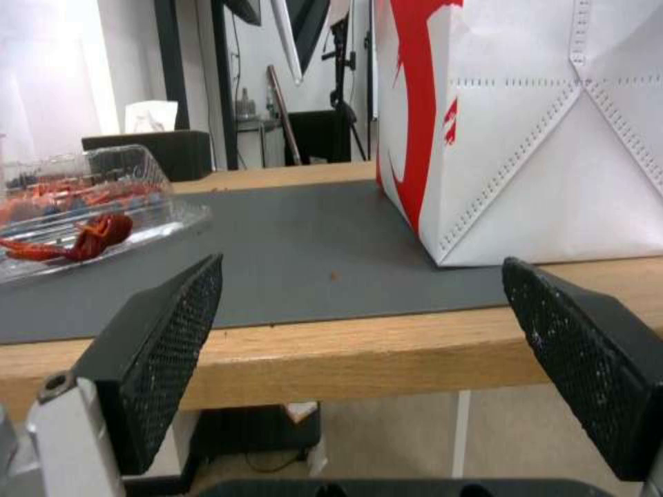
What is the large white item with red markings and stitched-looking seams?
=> A bag
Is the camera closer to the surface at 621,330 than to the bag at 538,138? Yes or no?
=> yes
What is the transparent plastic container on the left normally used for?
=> Holding food or small items
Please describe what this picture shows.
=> Between two black gripper fingers, a wooden table with a grey mat holds a clear plastic container with reddish items and a large white object with red markings, with equipment in the background.
